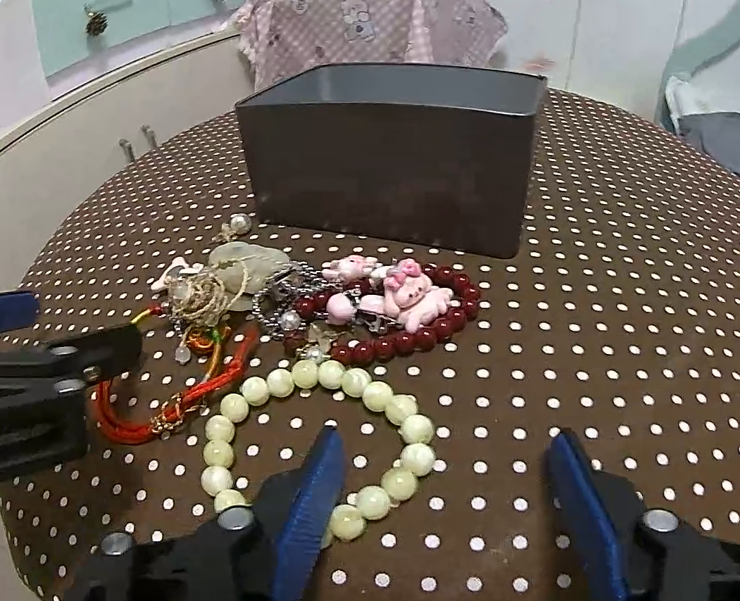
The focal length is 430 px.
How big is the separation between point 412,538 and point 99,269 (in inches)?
8.82

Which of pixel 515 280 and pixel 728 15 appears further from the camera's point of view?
pixel 728 15

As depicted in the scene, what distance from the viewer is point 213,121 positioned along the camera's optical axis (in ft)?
1.365

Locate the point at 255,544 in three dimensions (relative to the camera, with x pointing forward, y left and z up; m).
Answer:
(0.071, 0.024, -0.045)

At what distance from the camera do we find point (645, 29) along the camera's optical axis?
3.717 feet

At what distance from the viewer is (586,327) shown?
0.497 ft

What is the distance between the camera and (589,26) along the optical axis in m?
1.224

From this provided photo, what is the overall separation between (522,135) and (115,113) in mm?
840

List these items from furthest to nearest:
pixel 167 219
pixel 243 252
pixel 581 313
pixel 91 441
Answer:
pixel 167 219 > pixel 243 252 > pixel 581 313 > pixel 91 441

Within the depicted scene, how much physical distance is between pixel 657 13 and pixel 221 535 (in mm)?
1812

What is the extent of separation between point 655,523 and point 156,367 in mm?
170

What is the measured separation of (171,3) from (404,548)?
1.172 metres

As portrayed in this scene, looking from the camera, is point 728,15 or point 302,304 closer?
point 302,304

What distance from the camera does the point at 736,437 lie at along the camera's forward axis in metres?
0.104

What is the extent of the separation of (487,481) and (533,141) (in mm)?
127

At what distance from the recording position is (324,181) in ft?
0.669

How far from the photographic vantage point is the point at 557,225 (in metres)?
0.208

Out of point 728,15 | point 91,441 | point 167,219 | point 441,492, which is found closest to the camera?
point 441,492

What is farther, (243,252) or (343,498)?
(243,252)

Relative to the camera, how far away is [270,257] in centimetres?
18.9

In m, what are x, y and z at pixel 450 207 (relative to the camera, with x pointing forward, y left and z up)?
(0.186, -0.034, 0.041)

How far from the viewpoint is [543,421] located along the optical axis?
0.124m

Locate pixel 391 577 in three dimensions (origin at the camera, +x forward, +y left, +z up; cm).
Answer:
(9.3, -0.3, -6.9)
